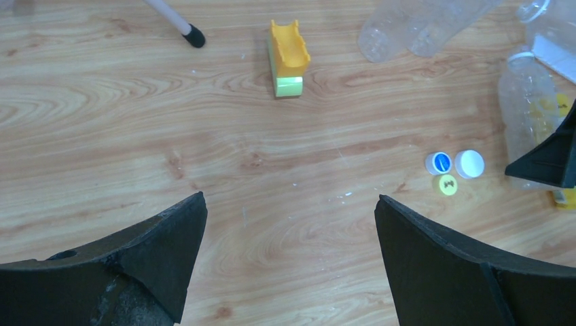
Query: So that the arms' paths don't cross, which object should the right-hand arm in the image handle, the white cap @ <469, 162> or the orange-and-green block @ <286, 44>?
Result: The white cap
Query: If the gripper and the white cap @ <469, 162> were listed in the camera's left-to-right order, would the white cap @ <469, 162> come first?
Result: No
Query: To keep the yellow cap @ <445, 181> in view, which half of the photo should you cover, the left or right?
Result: Left
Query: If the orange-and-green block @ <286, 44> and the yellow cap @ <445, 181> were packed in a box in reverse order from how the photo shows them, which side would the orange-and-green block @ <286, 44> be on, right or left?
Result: Right
